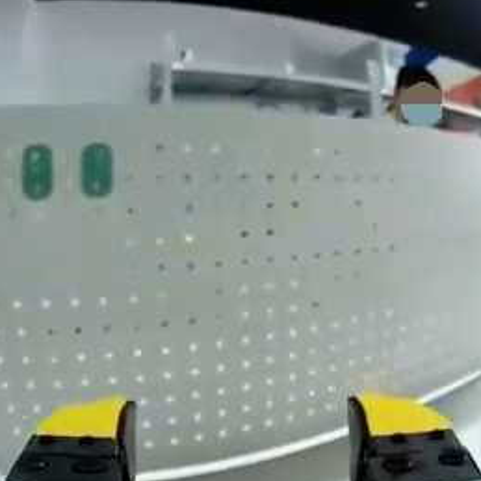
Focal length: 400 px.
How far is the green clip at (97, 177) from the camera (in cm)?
33.3
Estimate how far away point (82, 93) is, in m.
2.54
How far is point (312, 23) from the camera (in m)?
3.09
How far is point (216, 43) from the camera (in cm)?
282.9
